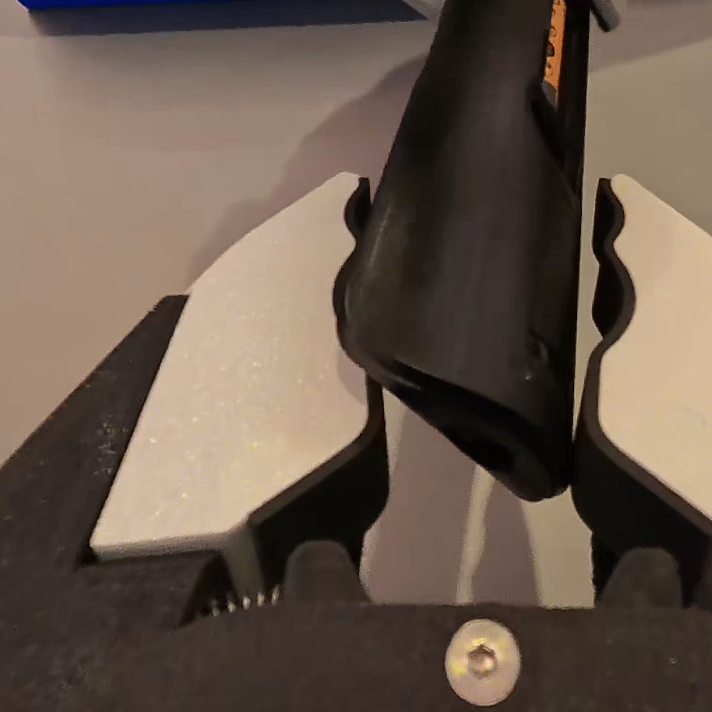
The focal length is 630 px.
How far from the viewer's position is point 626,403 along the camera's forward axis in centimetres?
7.4

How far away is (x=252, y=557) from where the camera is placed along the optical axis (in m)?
0.072

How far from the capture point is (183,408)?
8.3 cm

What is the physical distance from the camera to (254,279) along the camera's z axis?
10.0 centimetres

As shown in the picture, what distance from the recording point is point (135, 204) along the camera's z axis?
1.119 ft

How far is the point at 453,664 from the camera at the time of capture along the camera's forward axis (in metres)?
0.056

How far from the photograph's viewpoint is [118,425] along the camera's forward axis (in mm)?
83

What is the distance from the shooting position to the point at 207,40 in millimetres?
373

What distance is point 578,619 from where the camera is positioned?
5.5 cm
